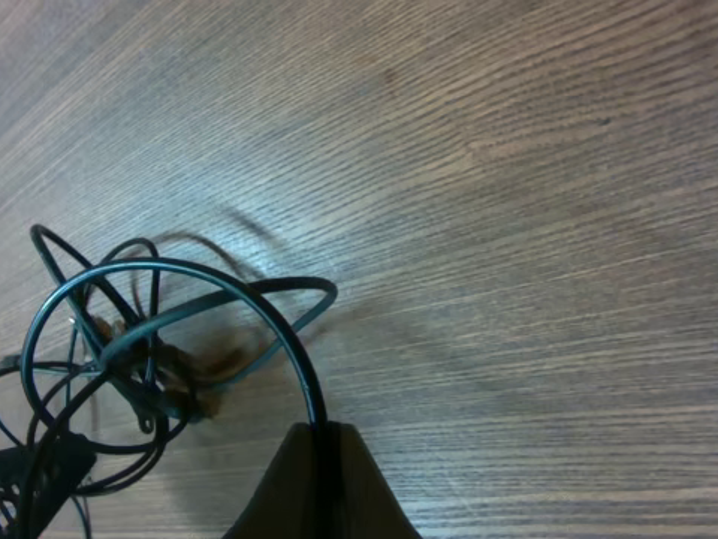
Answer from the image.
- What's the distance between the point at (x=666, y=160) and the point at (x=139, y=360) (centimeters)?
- 24.8 cm
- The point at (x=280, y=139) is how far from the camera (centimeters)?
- 21.9 cm
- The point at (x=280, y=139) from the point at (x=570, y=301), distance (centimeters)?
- 13.7 cm
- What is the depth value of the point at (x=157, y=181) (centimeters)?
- 25.4 cm
